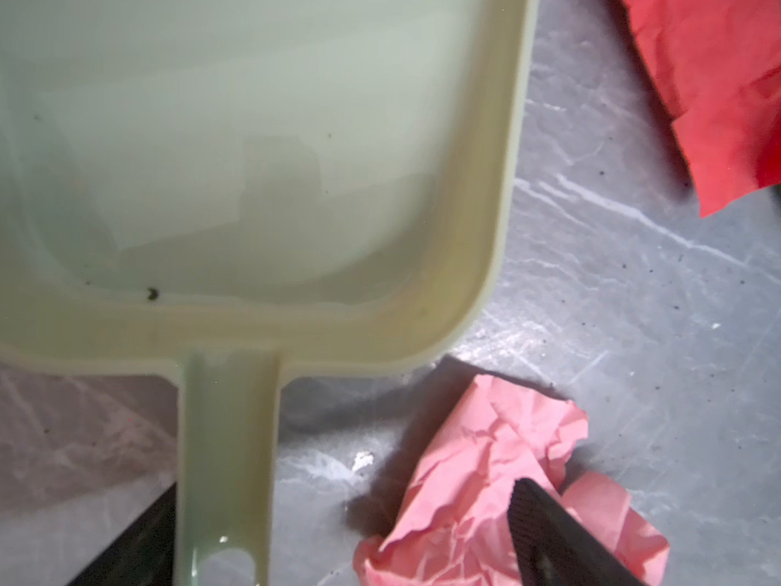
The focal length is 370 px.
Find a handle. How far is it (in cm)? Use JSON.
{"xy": [209, 520], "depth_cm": 8.0}
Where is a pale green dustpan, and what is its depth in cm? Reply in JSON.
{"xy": [191, 173], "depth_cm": 9.2}
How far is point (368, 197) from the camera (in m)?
0.101
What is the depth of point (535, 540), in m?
0.081
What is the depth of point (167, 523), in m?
0.080
